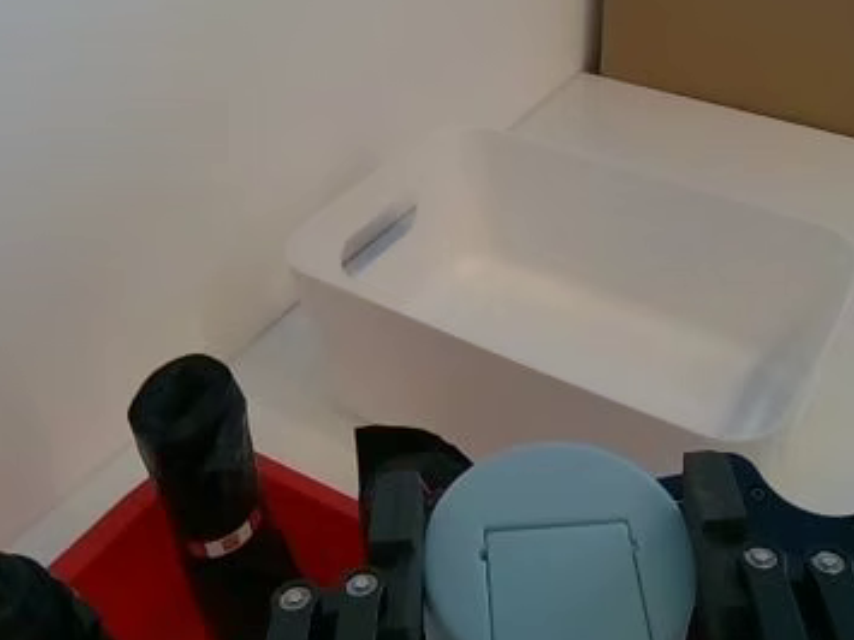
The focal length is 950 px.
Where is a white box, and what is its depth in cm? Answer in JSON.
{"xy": [508, 287], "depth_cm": 69.1}
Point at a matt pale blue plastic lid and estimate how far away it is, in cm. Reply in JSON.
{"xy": [556, 544], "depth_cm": 17.2}
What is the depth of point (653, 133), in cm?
89.2
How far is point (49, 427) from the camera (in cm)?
52.2
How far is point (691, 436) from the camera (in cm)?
42.9
